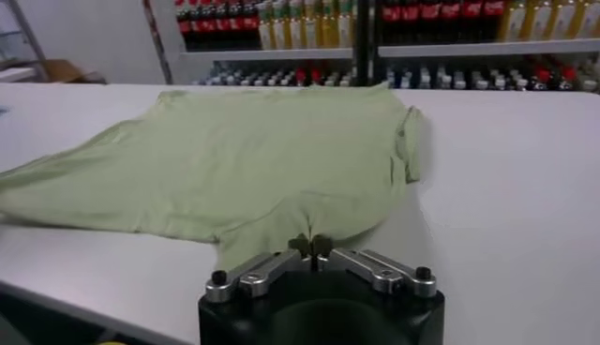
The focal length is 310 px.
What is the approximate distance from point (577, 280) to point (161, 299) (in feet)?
1.200

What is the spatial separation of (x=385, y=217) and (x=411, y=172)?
9.1cm

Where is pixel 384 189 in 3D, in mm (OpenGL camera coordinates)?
(99, -17, -377)

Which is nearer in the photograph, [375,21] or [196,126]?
[196,126]

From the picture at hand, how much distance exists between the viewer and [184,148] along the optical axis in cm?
52.7

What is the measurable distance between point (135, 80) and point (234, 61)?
1.302m

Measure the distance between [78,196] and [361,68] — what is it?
3.614 ft

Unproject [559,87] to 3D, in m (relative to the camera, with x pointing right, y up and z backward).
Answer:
(0.974, 0.337, -1.173)

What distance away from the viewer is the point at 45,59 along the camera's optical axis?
2684 millimetres

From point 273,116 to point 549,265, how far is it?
469 millimetres

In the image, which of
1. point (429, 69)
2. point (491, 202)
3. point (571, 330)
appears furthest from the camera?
point (429, 69)

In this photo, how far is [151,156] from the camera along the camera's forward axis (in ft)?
1.692

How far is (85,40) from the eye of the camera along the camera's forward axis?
246.5cm

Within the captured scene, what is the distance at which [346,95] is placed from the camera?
64.9cm

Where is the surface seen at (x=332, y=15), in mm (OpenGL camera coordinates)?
(122, 675, -1300)

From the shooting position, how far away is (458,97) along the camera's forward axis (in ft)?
1.948

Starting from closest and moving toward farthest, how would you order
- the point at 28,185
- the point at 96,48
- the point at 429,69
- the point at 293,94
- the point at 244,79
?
the point at 28,185 → the point at 293,94 → the point at 429,69 → the point at 244,79 → the point at 96,48

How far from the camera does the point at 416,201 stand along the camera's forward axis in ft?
1.196

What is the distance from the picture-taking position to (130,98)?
2.563 feet

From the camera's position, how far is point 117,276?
31.4 cm

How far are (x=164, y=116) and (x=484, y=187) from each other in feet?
1.967

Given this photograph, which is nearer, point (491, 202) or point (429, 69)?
point (491, 202)

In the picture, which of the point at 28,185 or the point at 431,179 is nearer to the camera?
the point at 431,179
